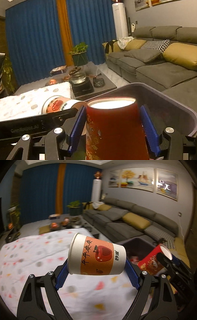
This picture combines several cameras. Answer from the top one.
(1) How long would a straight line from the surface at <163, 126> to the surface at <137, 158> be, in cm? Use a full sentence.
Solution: The distance separating the surface at <163, 126> and the surface at <137, 158> is roughly 4.6 cm.
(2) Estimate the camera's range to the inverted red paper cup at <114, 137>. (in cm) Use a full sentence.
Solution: The estimated depth of the inverted red paper cup at <114, 137> from the camera is 9.0 cm.
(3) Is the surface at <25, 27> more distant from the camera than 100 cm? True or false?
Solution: True.
